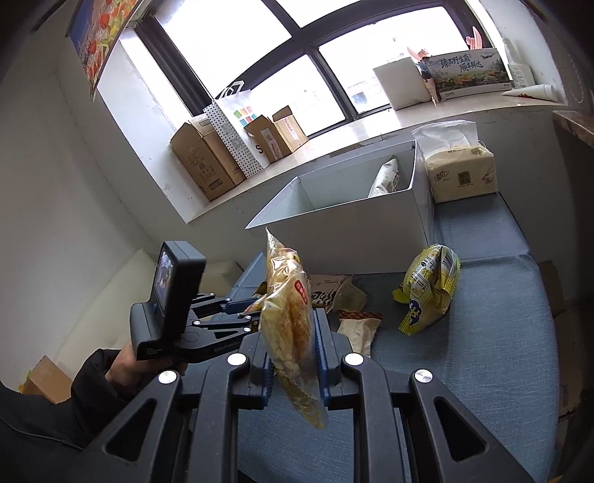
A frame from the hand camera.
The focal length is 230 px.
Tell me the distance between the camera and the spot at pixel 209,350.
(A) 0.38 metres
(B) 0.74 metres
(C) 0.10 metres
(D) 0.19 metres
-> (D) 0.19 metres
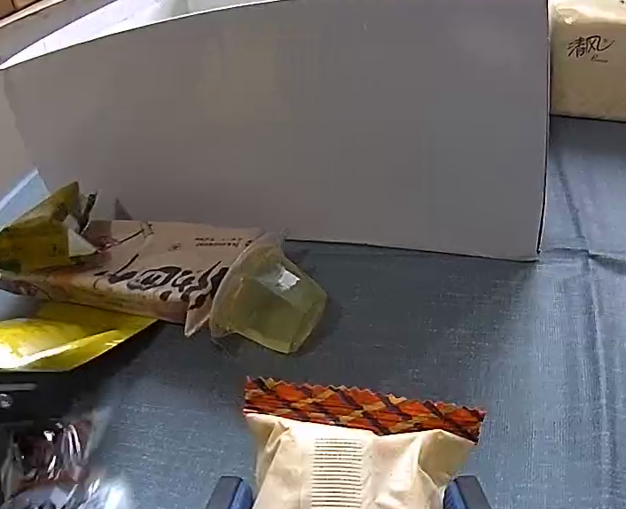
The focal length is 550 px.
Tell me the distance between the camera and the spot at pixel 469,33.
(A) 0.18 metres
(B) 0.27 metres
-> (A) 0.18 metres
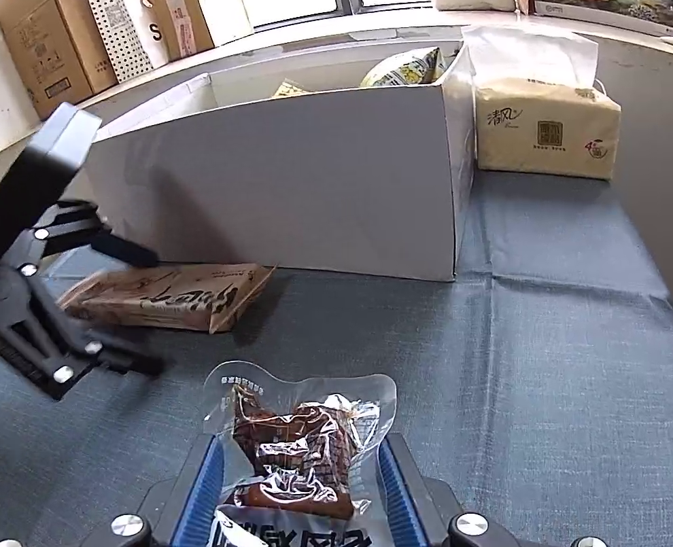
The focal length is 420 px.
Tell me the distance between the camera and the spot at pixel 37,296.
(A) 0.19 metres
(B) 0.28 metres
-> (A) 0.19 metres
